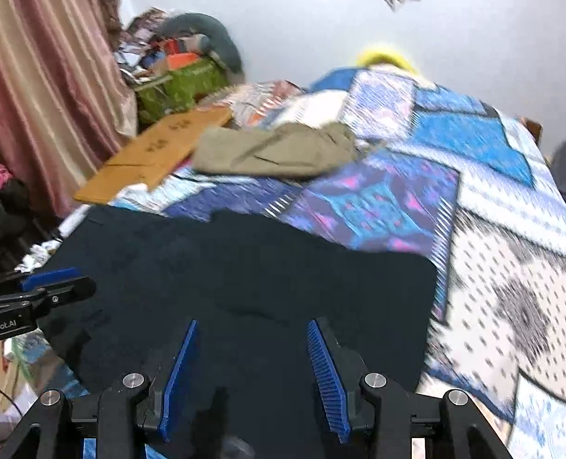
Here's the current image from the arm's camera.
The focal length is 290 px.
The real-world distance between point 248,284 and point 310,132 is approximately 42.4 cm.
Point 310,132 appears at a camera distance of 56.9 cm.
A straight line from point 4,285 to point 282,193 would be 40.3 cm long.
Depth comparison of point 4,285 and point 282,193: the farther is point 282,193.
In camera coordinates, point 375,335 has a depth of 17.5 cm.
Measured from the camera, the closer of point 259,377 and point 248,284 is point 259,377.
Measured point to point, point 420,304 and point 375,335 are 4.2 cm apart.
